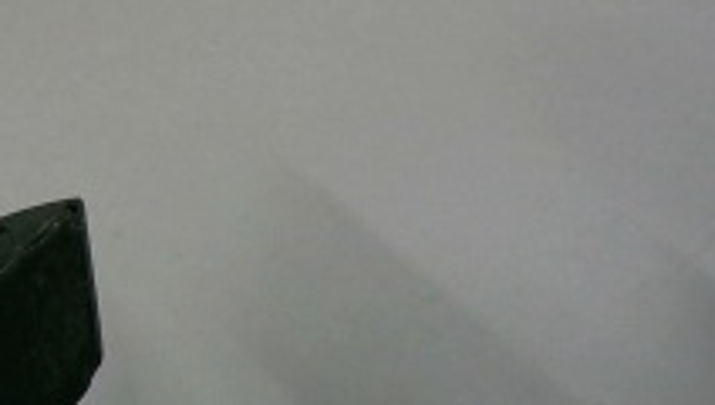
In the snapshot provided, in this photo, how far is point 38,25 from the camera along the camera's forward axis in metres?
0.17

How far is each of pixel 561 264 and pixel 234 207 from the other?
0.06 metres

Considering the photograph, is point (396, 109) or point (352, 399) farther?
point (396, 109)

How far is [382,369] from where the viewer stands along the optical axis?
118 mm

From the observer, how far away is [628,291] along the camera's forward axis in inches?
4.56

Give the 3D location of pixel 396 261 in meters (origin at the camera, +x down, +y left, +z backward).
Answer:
(0.010, -0.007, -0.126)

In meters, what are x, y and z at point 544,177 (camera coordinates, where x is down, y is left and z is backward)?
(-0.004, -0.033, -0.127)

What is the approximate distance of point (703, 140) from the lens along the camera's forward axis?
12.5 centimetres

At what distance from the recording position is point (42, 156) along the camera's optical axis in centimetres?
15.0

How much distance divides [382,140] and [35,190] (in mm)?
70

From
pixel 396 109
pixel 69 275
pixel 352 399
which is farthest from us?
pixel 396 109

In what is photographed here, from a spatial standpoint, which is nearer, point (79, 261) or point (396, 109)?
point (79, 261)

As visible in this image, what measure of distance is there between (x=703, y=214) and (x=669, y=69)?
2.9cm

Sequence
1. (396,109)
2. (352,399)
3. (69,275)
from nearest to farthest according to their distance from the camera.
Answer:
(69,275) < (352,399) < (396,109)

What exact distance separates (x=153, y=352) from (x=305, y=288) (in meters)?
0.03

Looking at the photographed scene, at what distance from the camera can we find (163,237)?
0.448ft

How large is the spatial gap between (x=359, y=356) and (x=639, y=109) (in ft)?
0.22

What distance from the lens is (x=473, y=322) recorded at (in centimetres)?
11.9

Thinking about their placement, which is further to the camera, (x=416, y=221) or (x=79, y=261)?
(x=416, y=221)

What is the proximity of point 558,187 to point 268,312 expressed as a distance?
54 mm

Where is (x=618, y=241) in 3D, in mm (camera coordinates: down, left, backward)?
(6, -43, -120)

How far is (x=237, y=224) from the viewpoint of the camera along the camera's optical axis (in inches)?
5.31

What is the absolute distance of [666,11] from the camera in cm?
13.7
